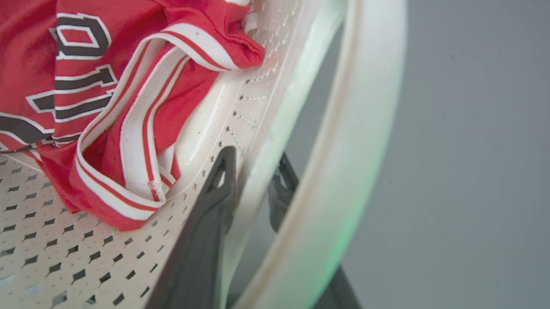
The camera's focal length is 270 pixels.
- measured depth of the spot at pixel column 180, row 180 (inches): 9
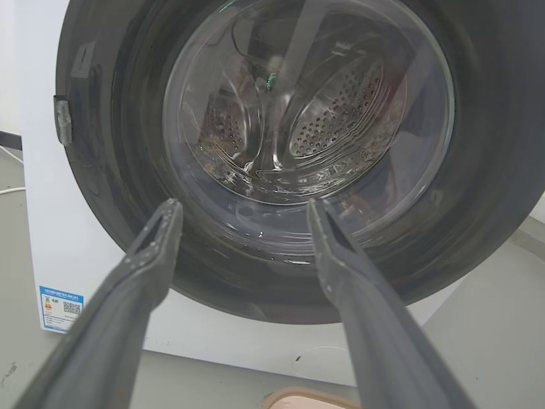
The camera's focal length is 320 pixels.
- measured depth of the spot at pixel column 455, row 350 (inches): 34
